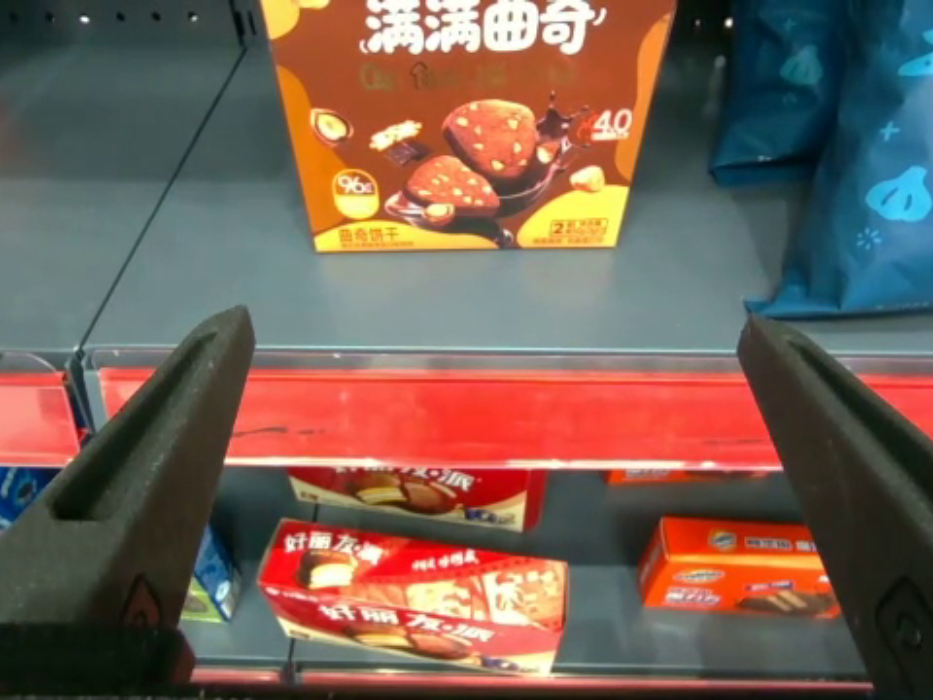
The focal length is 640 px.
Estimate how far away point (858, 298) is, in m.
0.222
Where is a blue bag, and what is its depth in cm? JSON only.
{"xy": [926, 158], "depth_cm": 20.4}
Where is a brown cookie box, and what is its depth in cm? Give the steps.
Location: (479, 117)
Edge pixels: (288, 126), (644, 126)
Size in pixels = 644 - 288 = 356 px
Actual size ≈ 12.7 cm
Depth = focal length * actual size / size in pixels = 640 * 12.7 / 356 = 22.8 cm
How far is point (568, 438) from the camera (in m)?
0.245
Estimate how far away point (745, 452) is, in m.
0.244
